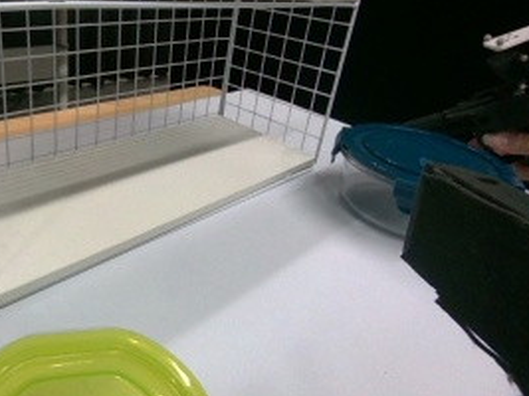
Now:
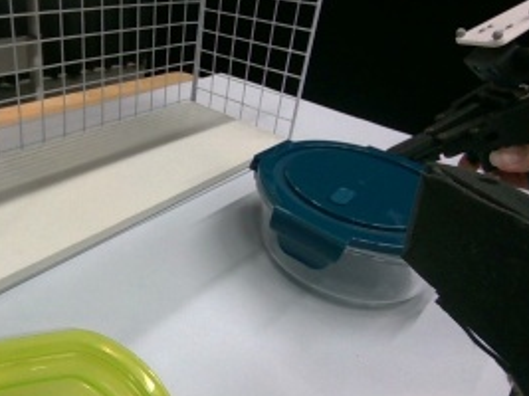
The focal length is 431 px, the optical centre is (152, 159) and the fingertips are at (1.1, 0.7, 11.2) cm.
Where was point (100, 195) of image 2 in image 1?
[131, 202]
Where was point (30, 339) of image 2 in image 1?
[72, 335]
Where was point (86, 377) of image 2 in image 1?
[124, 373]
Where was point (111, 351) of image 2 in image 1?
[148, 349]
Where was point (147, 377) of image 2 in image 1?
[184, 374]
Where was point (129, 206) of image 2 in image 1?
[160, 215]
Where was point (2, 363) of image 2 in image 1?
[47, 356]
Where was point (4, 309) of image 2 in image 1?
[39, 308]
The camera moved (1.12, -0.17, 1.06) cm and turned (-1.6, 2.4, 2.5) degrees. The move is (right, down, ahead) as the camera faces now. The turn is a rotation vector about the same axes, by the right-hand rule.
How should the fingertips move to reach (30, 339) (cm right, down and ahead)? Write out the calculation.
Match in image 1: (72, 335)
Lens distortion: small
Corrected for the turn = (72, 335) rotated by (1.6, -2.4, -2.5) degrees = (62, 326)
Disparity in x = 62 - 30 = 32 px
Pixels from centre = 62 - 152 = -90 px
Depth = (focal length * move right - pixels from centre * move ahead) / disparity = (431 * 1.12 - (-90) * 1.06) / 32 = (482.72 - (-95.4)) / 32 = 578.12 / 32 = 18.1 cm
Right of the camera = (x - centre x) * depth / focal length = (30 - 152) * 18.1 / 431 = -5.1 cm
Down from the camera = (y - centre y) * depth / focal length = (339 - 159) * 18.1 / 431 = 7.6 cm
Offset = (right, down, depth) - fingertips = (-5.1, 7.6, 18.1) - (1.1, 0.7, 11.2) = (-6.2, 6.9, 6.9) cm
Between the fingers? no
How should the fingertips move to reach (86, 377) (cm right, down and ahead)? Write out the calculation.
Match in image 1: (124, 373)
Lens distortion: small
Corrected for the turn = (124, 373) rotated by (1.6, -2.4, -2.5) degrees = (115, 360)
Disparity in x = 115 - 86 = 29 px
Pixels from centre = 115 - 152 = -37 px
Depth = (focal length * move right - pixels from centre * move ahead) / disparity = (431 * 1.12 - (-37) * 1.06) / 29 = (482.72 - (-39.22)) / 29 = 521.94 / 29 = 18.0 cm
Right of the camera = (x - centre x) * depth / focal length = (86 - 152) * 18.0 / 431 = -2.8 cm
Down from the camera = (y - centre y) * depth / focal length = (377 - 159) * 18.0 / 431 = 9.1 cm
Offset = (right, down, depth) - fingertips = (-2.8, 9.1, 18.0) - (1.1, 0.7, 11.2) = (-3.9, 8.4, 6.8) cm
Between the fingers? no
